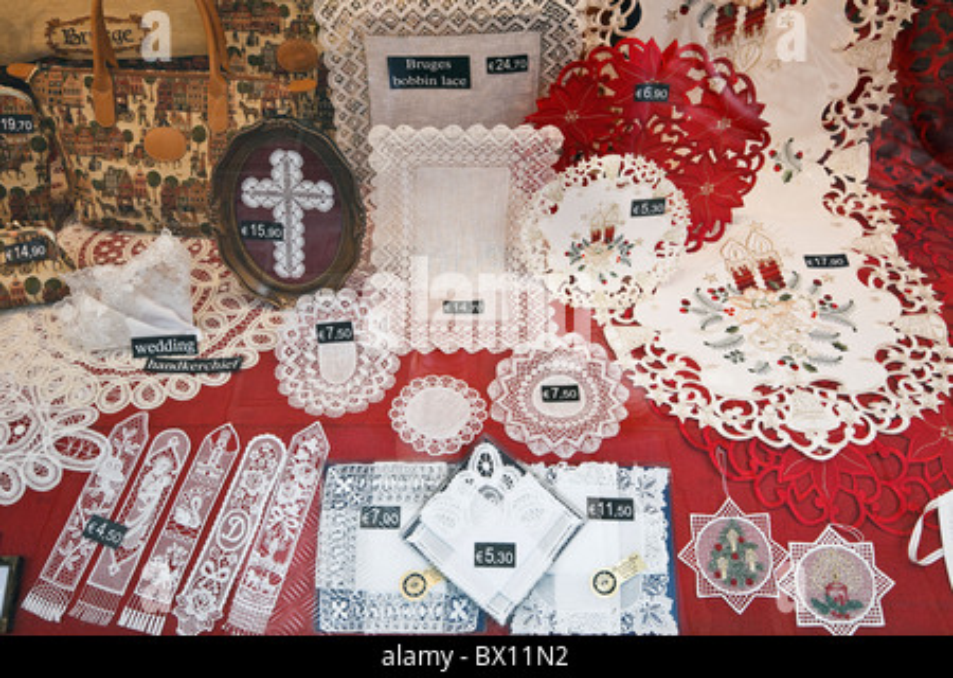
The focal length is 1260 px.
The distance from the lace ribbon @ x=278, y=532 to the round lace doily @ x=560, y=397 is 35cm.
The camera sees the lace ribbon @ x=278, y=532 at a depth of 131cm.
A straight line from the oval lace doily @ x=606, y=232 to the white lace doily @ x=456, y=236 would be 19cm long.
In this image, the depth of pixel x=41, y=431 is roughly 138cm.
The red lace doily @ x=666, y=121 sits 154cm from the camera.
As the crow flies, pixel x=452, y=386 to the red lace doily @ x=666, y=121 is 43cm.
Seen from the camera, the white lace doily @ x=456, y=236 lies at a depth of 152cm.
